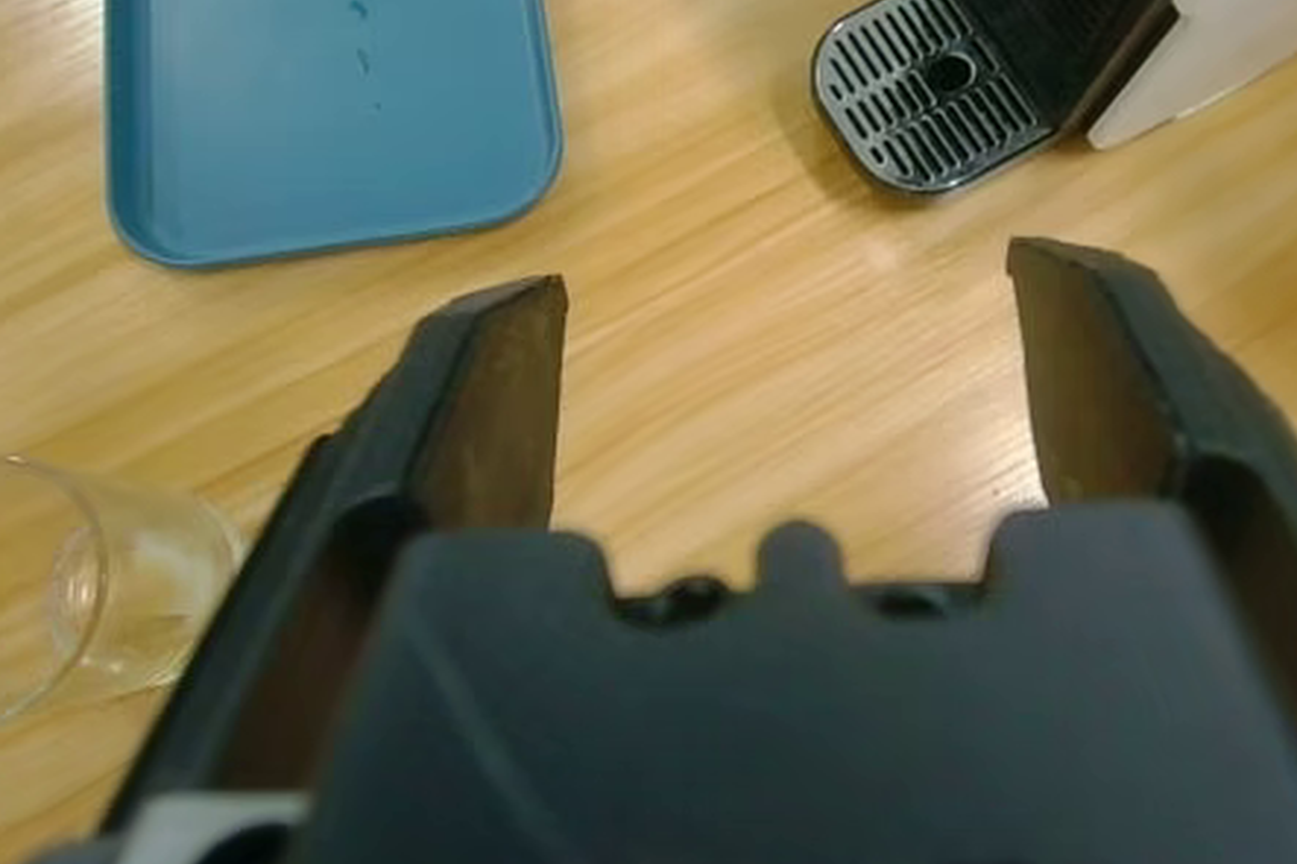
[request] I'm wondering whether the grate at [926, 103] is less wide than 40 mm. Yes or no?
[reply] no
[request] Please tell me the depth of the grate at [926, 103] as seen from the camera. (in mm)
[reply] 338
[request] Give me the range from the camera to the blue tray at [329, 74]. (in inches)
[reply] 13.7
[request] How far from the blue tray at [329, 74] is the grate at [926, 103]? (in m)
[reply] 0.238
